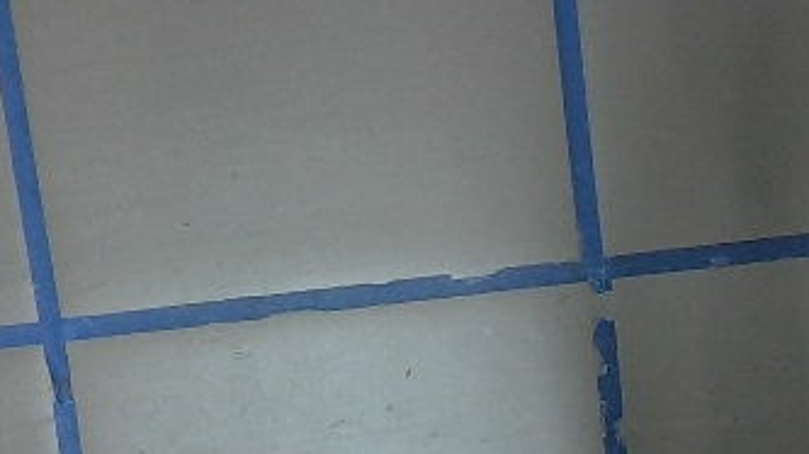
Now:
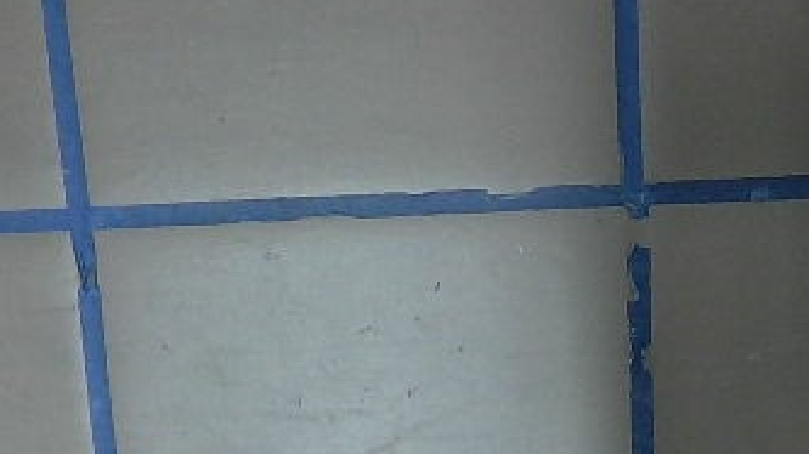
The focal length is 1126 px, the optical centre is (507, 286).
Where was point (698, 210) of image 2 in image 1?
[659, 280]
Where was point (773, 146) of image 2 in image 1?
[727, 214]
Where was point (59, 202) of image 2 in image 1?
[31, 317]
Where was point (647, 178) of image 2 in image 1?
[607, 252]
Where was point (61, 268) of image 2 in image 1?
[36, 381]
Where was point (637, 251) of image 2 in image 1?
[602, 325]
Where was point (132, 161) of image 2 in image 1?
[99, 271]
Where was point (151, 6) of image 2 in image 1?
[111, 119]
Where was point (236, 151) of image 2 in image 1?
[202, 254]
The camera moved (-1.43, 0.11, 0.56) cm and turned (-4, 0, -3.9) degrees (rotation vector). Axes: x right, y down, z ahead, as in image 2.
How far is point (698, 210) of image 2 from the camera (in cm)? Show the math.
Same point in image 1: (659, 280)
Lens distortion: small
With the camera's turn undone = (659, 280) rotated by (4, 0, 3.9) degrees = (662, 212)
Parallax in x = 662 - 698 = -36 px
Pixels from centre = 662 - 507 = 155 px
Depth = (focal length × move right - pixels from centre × move ahead) / parallax = (1126 × (-1.43) - 155 × 0.56) / (-36) = (-1610.18 - 86.8) / (-36) = -1696.98 / (-36) = 47.1 cm
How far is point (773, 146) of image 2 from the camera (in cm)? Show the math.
Same point in image 1: (727, 214)
Lens distortion: small
With the camera's turn undone = (727, 214) rotated by (4, 0, 3.9) degrees = (736, 150)
Parallax in x = 736 - 773 = -37 px
Pixels from centre = 736 - 507 = 229 px
Depth = (focal length × move right - pixels from centre × move ahead) / parallax = (1126 × (-1.43) - 229 × 0.56) / (-37) = (-1610.18 - 128.24) / (-37) = -1738.42 / (-37) = 47.0 cm
